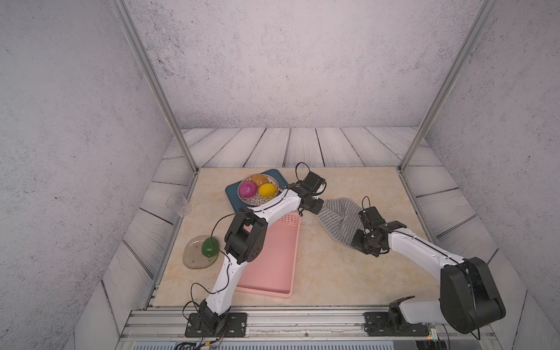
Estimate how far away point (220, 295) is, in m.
0.621
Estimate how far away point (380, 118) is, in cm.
104.4
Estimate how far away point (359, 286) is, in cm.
83.5
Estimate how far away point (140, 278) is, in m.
0.826
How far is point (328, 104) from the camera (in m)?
0.990
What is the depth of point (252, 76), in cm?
90.2
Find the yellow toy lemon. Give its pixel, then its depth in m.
(268, 190), 1.080 m
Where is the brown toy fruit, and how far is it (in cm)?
(259, 179), 111.5 cm
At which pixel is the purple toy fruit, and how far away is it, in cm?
(247, 188), 105.7 cm
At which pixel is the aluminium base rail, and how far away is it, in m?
(239, 323), 0.746 m
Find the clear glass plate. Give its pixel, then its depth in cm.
(193, 257), 89.5 cm
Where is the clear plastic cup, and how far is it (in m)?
(178, 202), 1.048 m
